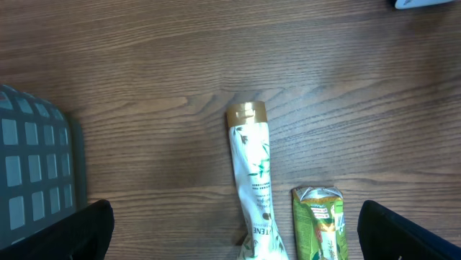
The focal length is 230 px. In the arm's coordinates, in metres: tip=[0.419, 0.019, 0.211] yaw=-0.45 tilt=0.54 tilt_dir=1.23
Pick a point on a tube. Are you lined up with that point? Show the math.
Tube: at (263, 246)
Spot straight below the gripper: (240, 173)
Offset right in the image ≈ 0.025 m
Offset up in the image ≈ -0.075 m
Image right, in the arm's axes = (cos(yaw), sin(yaw)) = (cos(-0.45), sin(-0.45)) = (0.900, -0.435)
Image up, in the arm's axes = (-sin(yaw), cos(yaw)) = (0.435, 0.900)
Move = offset right · image right + offset up · image up = 0.025 · (0.900, -0.435) + (-0.075) · (0.435, 0.900) = (-0.010, -0.078) m
Goal = tip + move = (0.419, 0.019) + (-0.010, -0.078) = (0.409, -0.059) m
Length of the move = √((-0.010)² + (-0.078)²) = 0.079 m
Lined up (within 0.02 m)? 0.079 ≥ 0.02, so no
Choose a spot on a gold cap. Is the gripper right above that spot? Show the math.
Gold cap: at (245, 113)
Spot straight below the gripper: (240, 173)
Offset right in the image ≈ 0.007 m
Offset up in the image ≈ 0.069 m
Image right, in the arm's axes = (cos(yaw), sin(yaw)) = (cos(-0.45), sin(-0.45)) = (0.900, -0.435)
Image up, in the arm's axes = (-sin(yaw), cos(yaw)) = (0.435, 0.900)
Move = offset right · image right + offset up · image up = 0.007 · (0.900, -0.435) + 0.069 · (0.435, 0.900) = (0.036, 0.059) m
Goal = tip + move = (0.419, 0.019) + (0.036, 0.059) = (0.455, 0.078) m
Length of the move = √(0.036² + 0.059²) = 0.069 m
Lined up (within 0.02 m)? 0.069 ≥ 0.02, so no
